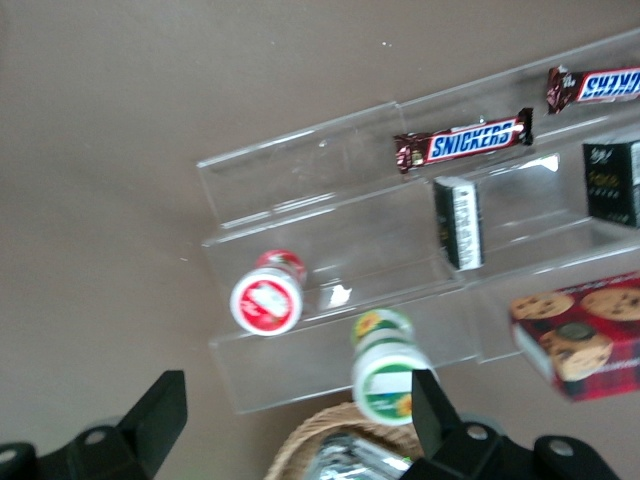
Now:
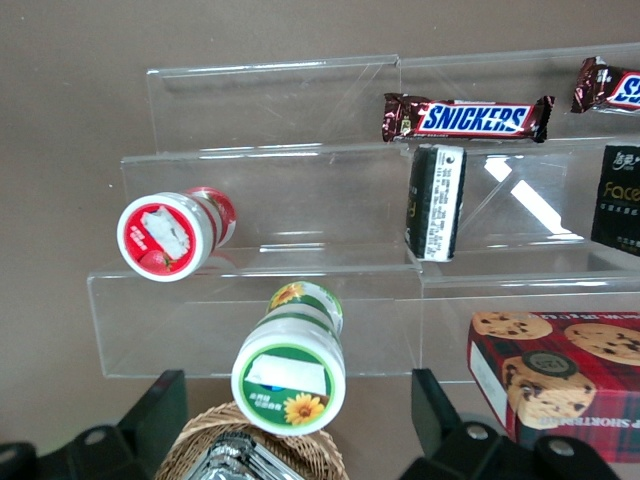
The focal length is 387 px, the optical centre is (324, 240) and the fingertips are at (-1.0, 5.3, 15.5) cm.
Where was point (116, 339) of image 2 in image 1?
[242, 384]
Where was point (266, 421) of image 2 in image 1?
[383, 418]
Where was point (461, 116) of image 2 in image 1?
[460, 141]
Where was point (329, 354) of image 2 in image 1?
[418, 363]
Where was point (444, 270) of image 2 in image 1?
[479, 273]
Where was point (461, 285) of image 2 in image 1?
[495, 282]
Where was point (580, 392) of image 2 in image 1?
[600, 348]
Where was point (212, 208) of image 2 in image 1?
[290, 269]
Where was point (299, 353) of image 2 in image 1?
[396, 367]
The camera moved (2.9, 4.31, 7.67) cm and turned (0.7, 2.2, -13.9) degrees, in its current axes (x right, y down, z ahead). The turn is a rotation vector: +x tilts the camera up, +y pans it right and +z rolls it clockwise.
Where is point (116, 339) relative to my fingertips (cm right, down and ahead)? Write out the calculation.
Same point in image 1: (242, 384)
Lens distortion: small
Without the rotation = (242, 384) rotated by (-0.7, -2.2, 13.9) degrees = (193, 365)
Parallax in x = 193 − 116 = 77 px
Pixels from centre = 193 − 324 = -131 px
Depth = (focal length × move right − pixels from centre × move ahead) / parallax = (387 × 2.9 − (-131) × 7.67) / 77 = (1122.3 − (-1004.77)) / 77 = 2127.07 / 77 = 27.6 cm
Right of the camera ≈ -15.1 cm
Down from the camera ≈ 7.1 cm
Offset = (right, down, depth) − fingertips = (-15.1, 7.1, 27.6) − (-1.0, 5.3, 15.5) = (-14.1, 1.8, 12.1) cm
If I closed now, would that point be between the fingertips? no
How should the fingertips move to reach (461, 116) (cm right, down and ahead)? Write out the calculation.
Same point in image 1: (460, 141)
Lens distortion: small
Without the rotation = (460, 141) rotated by (-0.7, -2.2, 13.9) degrees = (462, 180)
Parallax in y = 180 − 116 = 64 px
Pixels from centre = 180 − 240 = -60 px
Depth = (focal length × move down − pixels from centre × move ahead) / parallax = (387 × 4.31 − (-60) × 7.67) / 64 = (1667.97 − (-460.2)) / 64 = 2128.17 / 64 = 33.3 cm
Right of the camera ≈ 11.9 cm
Down from the camera ≈ -10.8 cm
Offset = (right, down, depth) − fingertips = (11.9, -10.8, 33.3) − (-1.0, 5.3, 15.5) = (12.9, -16.1, 17.8) cm
If I closed now, would that point be between the fingertips? no
